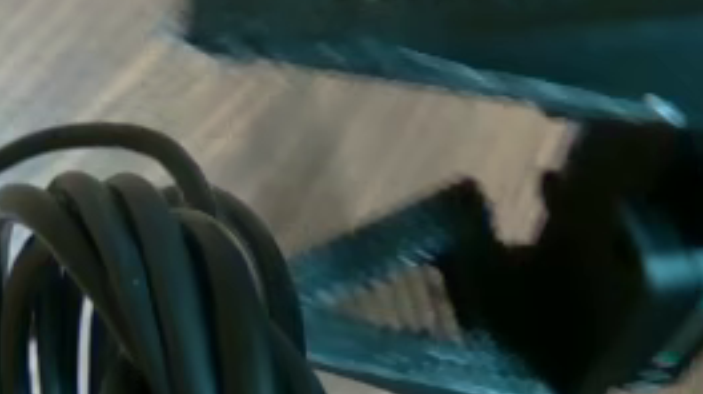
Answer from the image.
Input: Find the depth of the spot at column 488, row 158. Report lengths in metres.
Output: 0.425 m.
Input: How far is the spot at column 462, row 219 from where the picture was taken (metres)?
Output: 0.220 m.
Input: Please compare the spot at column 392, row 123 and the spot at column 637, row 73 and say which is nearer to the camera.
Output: The spot at column 637, row 73.
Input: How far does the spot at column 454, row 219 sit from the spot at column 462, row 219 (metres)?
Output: 0.002 m.
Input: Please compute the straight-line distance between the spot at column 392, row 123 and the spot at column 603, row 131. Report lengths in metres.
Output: 0.214 m.
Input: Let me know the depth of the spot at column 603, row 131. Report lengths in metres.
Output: 0.194 m.
